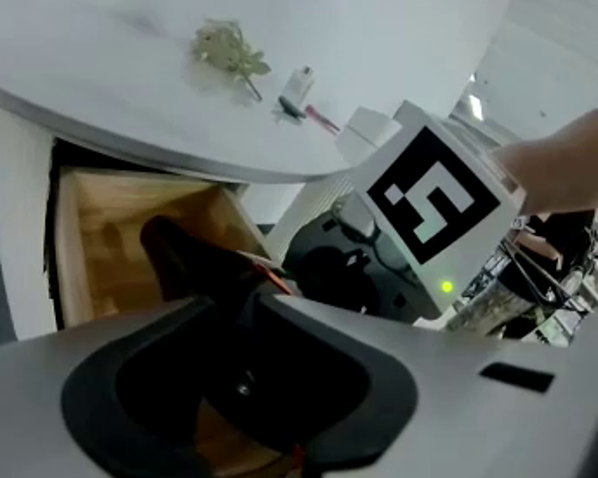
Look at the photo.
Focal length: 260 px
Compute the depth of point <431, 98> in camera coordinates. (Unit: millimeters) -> Approx. 1511 millimeters.
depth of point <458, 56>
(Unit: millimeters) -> Approx. 1394 millimeters.
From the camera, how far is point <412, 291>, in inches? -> Approx. 6.4 inches.
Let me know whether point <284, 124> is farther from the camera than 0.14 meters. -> Yes.
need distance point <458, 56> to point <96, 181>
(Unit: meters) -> Approx. 2.061 meters.
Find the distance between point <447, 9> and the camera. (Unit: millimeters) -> Approx. 1005 millimeters.
